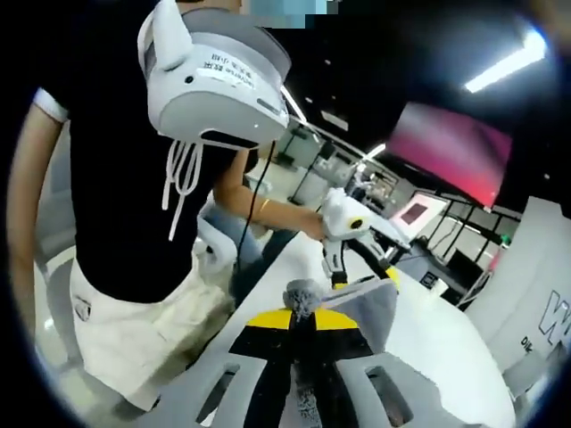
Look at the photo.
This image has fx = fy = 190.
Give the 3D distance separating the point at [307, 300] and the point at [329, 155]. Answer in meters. 3.92
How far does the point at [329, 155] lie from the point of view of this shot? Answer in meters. 3.71
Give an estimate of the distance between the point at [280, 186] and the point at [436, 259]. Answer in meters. 3.81
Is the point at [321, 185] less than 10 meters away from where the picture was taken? Yes
